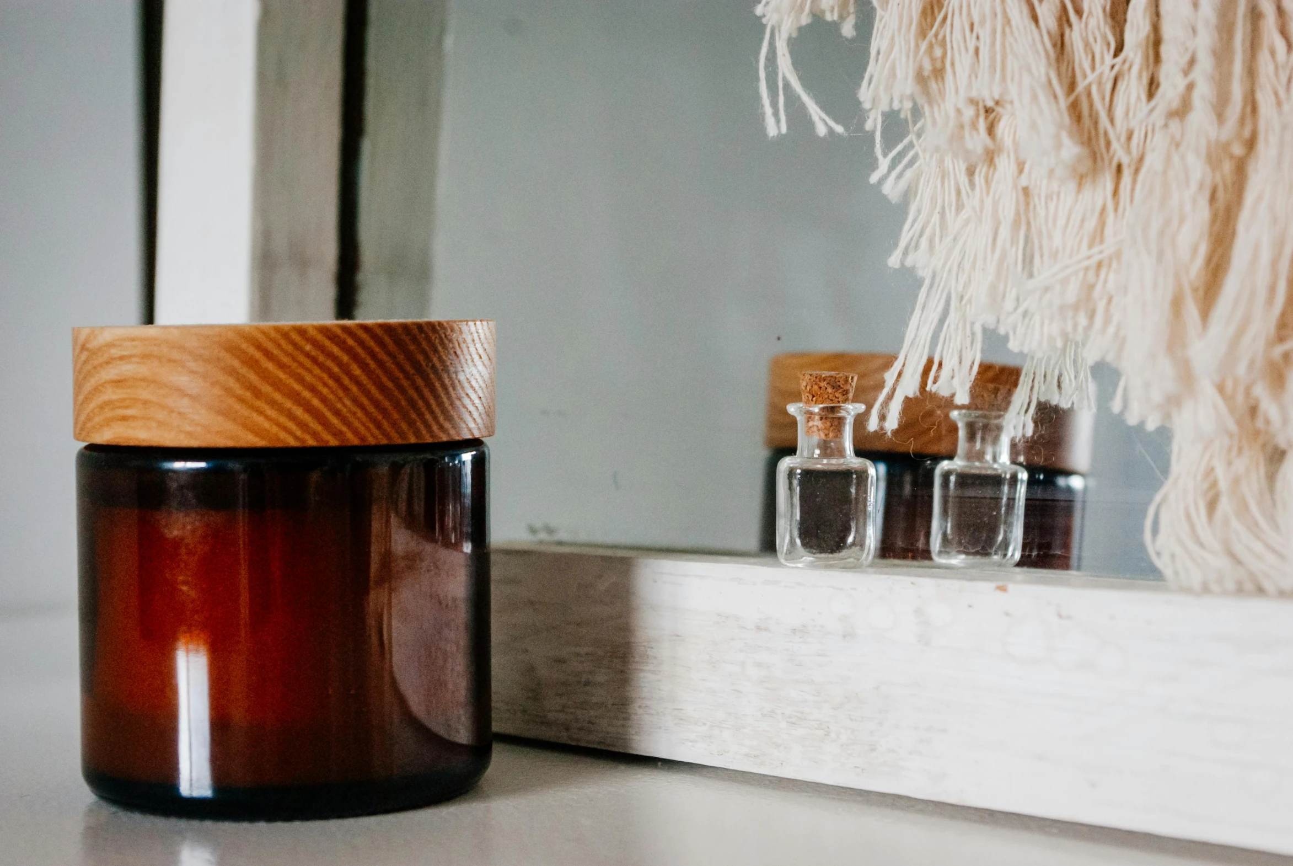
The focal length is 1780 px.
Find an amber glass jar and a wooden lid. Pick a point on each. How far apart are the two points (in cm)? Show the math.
Amber glass jar: at (285, 566), depth ≈ 28.3 cm
Wooden lid: at (282, 383), depth ≈ 28.3 cm
Offset across the image ≈ 2.9 cm
Depth offset = 28.3 - 28.3 = 0.0 cm
Straight-line distance = √(offset across the image² + depth offset²) = √(2.9² + 0.0²) = 2.9 cm
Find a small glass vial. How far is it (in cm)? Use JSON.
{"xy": [826, 481], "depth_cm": 33.3}
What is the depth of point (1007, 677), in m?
0.301
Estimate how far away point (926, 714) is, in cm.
30.8
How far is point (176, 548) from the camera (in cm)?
28.4
